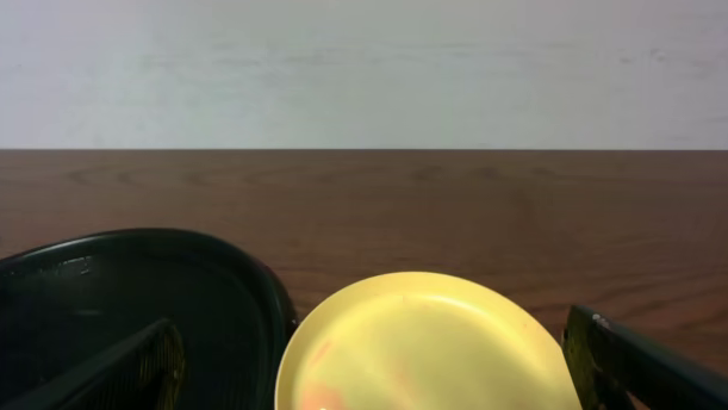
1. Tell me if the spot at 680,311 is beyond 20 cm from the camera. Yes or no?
yes
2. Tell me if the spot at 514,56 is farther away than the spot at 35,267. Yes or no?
yes
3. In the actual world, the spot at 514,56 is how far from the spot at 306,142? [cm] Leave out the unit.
32.7
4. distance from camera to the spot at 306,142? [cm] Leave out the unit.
61.8
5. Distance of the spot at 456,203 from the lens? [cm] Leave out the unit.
47.4
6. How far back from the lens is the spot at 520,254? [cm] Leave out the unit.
38.6
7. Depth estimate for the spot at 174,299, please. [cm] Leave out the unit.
34.3
